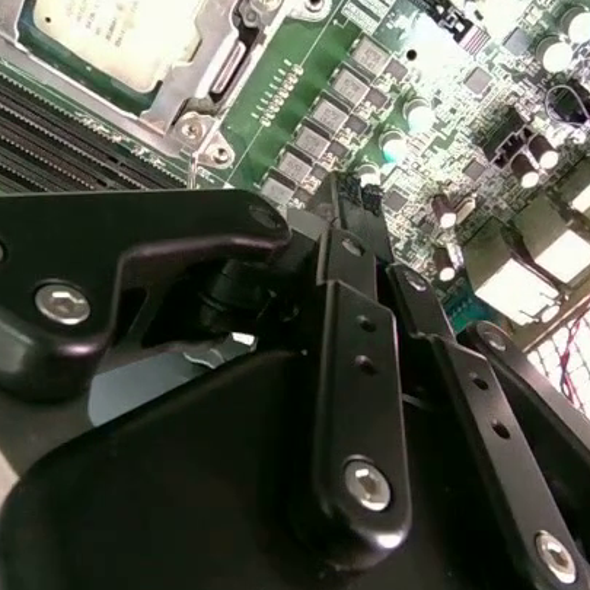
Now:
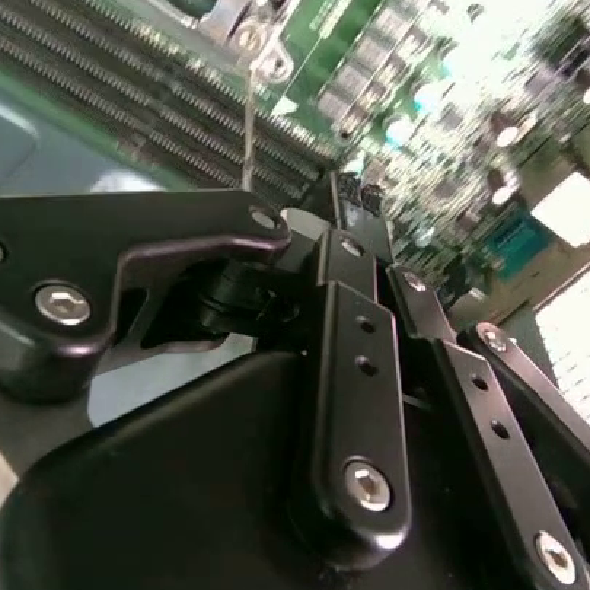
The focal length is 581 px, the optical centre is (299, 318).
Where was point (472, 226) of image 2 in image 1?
hidden
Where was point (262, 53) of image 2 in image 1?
[205, 141]
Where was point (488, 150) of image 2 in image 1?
[433, 230]
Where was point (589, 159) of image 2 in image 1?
[529, 240]
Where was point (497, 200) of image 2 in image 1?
[444, 277]
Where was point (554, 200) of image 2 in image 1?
[497, 279]
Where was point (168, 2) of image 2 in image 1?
[109, 95]
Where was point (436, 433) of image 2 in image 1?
on the gripper
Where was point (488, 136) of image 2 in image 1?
[431, 217]
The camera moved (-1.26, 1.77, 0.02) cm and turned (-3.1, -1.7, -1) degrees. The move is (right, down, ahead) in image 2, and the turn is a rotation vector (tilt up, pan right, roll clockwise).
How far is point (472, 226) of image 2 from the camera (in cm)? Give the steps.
Same point in image 1: hidden, so can't triangulate
Estimated depth ≈ 22.7 cm
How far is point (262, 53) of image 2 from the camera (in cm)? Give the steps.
Same point in image 1: (205, 141)
Lens distortion: small
Corrected for the turn = (205, 141) rotated by (3.1, 1.7, 1) degrees = (224, 105)
Parallax in y = 105 - 53 = 52 px
Pixels from centre = 105 - 318 = -213 px
Depth = (focal length * move down - pixels from centre * move ahead) / parallax = (581 * 1.77 - (-213) * 0.02) / 52 = (1028.37 - (-4.26)) / 52 = 1032.63 / 52 = 19.9 cm
